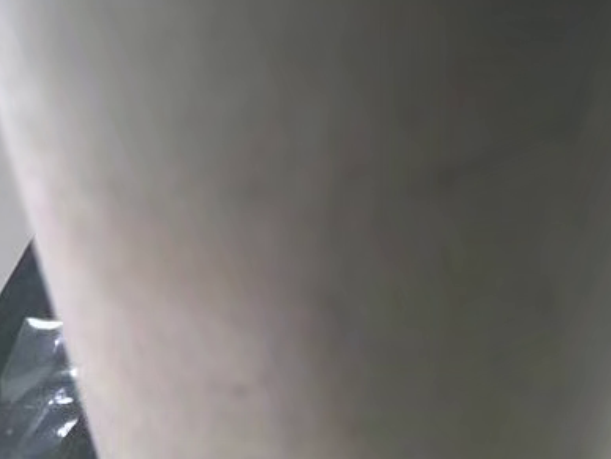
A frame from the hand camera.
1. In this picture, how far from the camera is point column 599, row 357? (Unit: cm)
It's about 5.2 cm away.
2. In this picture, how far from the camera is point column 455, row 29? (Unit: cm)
It's about 4.4 cm away.
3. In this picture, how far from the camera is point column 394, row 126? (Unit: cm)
It's about 4.6 cm away.
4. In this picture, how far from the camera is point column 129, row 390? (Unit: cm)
It's about 5.4 cm away.
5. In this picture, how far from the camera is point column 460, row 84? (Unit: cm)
It's about 4.5 cm away.
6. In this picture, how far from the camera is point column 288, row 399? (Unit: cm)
It's about 5.0 cm away.
